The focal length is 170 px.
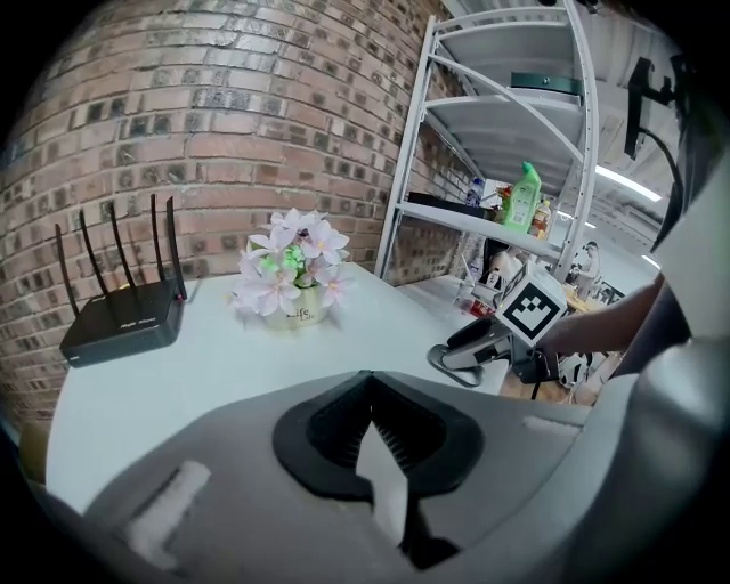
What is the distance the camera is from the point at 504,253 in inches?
55.02

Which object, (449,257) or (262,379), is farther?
(449,257)

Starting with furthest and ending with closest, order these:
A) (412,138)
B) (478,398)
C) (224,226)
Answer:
1. (412,138)
2. (224,226)
3. (478,398)

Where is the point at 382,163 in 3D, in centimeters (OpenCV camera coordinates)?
(5.4, -46.0, 56.7)

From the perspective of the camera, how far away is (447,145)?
724 mm

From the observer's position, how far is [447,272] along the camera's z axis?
1.414 metres

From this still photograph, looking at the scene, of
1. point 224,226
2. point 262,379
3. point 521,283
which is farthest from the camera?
point 224,226

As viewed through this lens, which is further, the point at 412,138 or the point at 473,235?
the point at 473,235

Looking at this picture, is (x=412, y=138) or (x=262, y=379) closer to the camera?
(x=262, y=379)

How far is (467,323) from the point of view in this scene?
0.722 metres

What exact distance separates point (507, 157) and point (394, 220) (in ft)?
2.406

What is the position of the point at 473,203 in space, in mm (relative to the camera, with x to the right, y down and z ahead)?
(489, -383, 682)

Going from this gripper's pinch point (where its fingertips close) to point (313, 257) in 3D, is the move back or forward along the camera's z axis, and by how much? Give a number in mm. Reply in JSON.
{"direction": "forward", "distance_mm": 100}

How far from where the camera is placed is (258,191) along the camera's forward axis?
37.3 cm

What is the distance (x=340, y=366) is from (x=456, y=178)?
120.9cm

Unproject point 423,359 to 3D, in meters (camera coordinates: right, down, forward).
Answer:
(0.101, 0.135, 0.293)

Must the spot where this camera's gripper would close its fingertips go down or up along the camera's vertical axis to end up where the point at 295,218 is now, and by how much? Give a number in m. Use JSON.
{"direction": "up", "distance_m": 0.163}

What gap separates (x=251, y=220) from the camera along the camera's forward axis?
0.396 metres

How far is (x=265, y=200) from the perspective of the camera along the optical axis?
1.297 ft

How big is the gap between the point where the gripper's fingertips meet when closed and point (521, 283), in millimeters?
186

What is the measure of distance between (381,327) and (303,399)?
0.295 meters

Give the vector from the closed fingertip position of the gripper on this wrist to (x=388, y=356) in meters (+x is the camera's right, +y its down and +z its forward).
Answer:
(0.027, 0.070, 0.178)

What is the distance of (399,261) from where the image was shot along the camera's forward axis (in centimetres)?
90.4

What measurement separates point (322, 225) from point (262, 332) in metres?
0.211

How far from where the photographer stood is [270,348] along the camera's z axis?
0.248 metres

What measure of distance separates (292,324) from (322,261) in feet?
0.446

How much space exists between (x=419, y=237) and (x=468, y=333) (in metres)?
0.735
